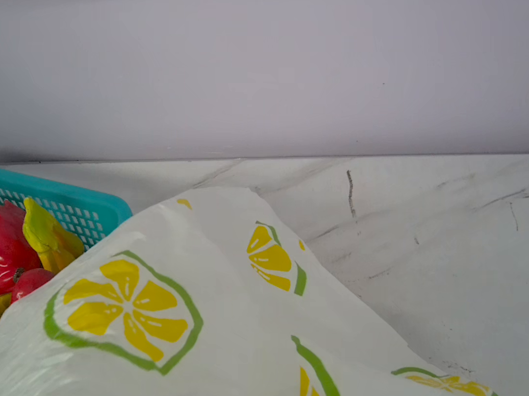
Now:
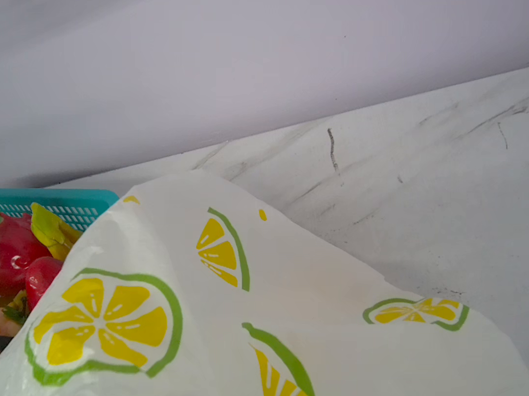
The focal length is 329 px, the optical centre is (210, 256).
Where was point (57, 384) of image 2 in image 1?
moved
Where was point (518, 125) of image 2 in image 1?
[528, 210]
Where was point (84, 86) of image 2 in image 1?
[95, 66]
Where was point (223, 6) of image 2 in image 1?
[273, 21]
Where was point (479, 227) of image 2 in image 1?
[490, 306]
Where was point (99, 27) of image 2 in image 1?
[130, 6]
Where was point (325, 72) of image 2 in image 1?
[356, 113]
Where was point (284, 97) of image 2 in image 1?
[309, 128]
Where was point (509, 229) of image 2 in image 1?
[517, 313]
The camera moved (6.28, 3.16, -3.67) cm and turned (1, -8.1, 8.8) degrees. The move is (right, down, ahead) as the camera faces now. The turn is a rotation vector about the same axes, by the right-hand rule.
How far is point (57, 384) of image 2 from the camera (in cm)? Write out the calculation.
Same point in image 1: it moved, so can't triangulate
Estimated depth ≈ 9.8 cm
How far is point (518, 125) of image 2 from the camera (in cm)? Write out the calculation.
Same point in image 1: (528, 210)
Lens distortion: small, but non-square pixels can throw off triangulation
Estimated depth ≈ 35.5 cm
